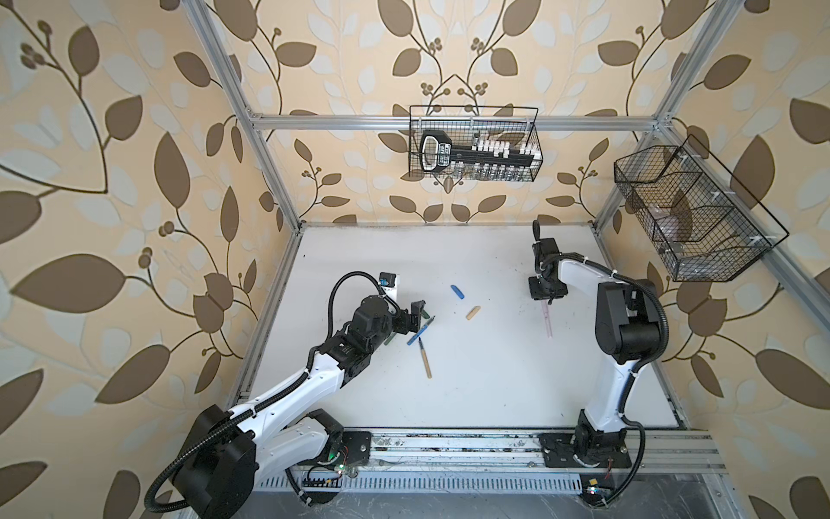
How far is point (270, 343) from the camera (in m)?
0.941
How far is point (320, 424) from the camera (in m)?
0.649
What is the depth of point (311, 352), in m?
0.576
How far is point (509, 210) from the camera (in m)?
1.210
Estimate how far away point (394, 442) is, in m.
0.766
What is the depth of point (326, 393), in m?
0.547
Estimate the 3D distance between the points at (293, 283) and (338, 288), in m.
0.438
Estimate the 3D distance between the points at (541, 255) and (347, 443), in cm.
66.7
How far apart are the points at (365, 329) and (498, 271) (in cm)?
61.0
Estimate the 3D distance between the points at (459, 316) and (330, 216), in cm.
63.8
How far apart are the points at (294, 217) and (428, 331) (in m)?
0.689
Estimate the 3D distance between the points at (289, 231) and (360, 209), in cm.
30.3
